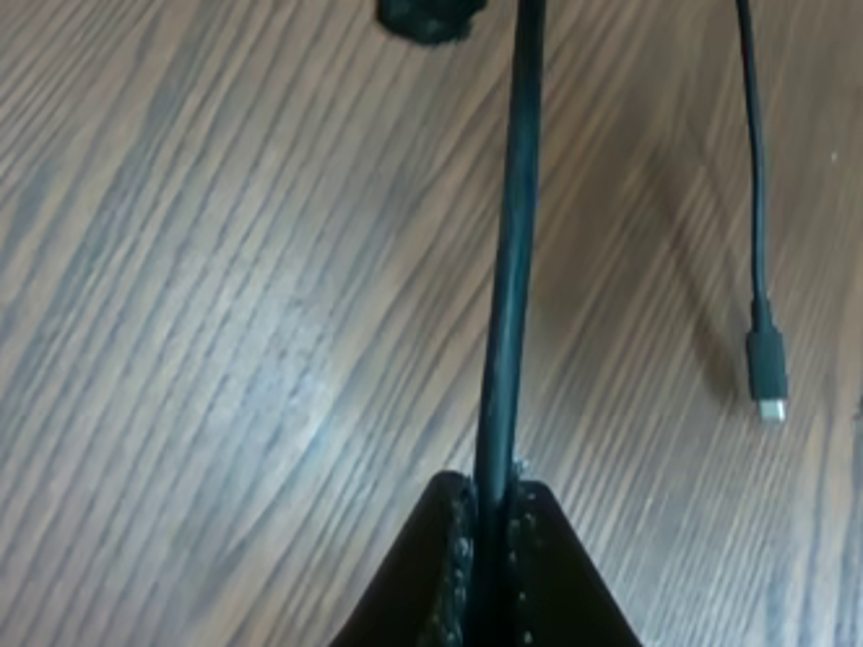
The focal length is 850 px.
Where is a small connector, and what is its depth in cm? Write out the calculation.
Position in the image: (768, 357)
Opposite edges: (760, 297), (772, 418)
Apparent span = √((772 − 760)² + (418 − 297)²) = 122 px
Real span ≈ 4.4 cm
Depth = focal length × real span ÷ apparent span = 850 × 4.4 ÷ 122 = 30.7 cm
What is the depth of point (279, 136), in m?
0.31
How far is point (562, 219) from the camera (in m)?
0.31
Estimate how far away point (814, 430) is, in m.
0.30
